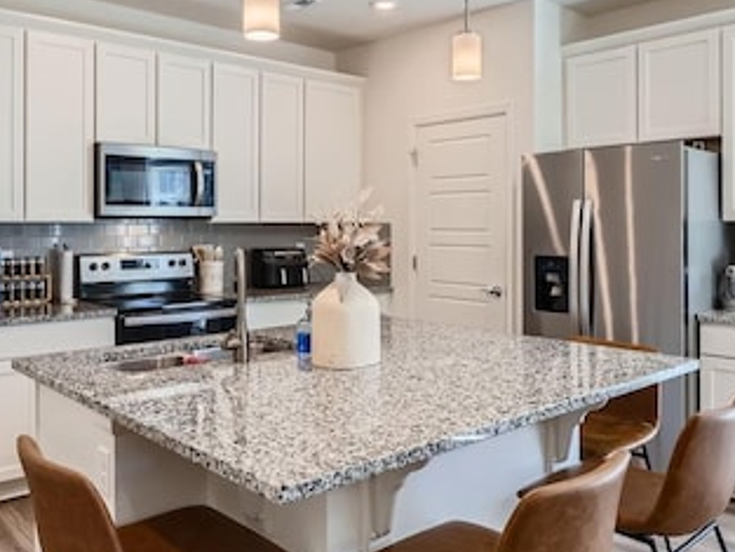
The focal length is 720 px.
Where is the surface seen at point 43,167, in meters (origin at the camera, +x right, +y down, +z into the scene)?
(-1.69, -0.57, 3.65)

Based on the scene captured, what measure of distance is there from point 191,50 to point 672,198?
2.76m

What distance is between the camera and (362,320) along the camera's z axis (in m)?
2.11

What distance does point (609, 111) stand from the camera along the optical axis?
414 cm

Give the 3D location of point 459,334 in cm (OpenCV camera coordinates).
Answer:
(33, 21, 271)

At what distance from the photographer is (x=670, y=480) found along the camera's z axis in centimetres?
185

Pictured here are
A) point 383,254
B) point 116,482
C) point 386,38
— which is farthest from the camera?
point 386,38

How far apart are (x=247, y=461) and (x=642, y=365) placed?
1371mm

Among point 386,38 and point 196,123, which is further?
point 386,38

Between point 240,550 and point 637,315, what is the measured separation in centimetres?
260

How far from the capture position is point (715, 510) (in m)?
1.98

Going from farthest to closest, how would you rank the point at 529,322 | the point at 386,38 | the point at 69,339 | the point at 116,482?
the point at 386,38, the point at 529,322, the point at 69,339, the point at 116,482

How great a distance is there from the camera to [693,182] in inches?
139

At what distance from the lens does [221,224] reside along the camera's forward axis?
4.71m

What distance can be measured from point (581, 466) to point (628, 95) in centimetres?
253

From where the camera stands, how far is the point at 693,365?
7.33ft

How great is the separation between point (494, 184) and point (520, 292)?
2.24 feet

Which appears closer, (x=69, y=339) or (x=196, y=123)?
(x=69, y=339)

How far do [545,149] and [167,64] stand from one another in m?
2.27

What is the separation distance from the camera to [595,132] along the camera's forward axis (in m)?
4.22

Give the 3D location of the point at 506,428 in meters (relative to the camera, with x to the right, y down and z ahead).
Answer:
(0.29, 0.32, 1.56)

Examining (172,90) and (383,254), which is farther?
(172,90)

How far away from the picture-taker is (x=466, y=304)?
181 inches
